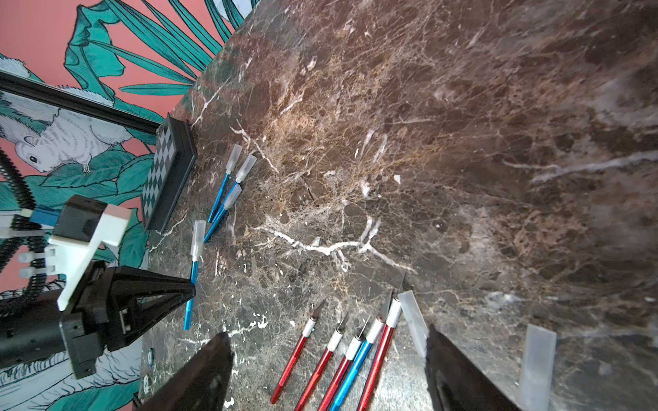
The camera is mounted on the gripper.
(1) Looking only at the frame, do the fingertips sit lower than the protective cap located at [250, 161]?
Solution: yes
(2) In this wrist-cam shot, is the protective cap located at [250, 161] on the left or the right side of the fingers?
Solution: left
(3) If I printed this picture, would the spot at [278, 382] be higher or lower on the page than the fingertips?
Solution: lower
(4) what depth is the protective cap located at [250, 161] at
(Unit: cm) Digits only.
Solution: 33.4
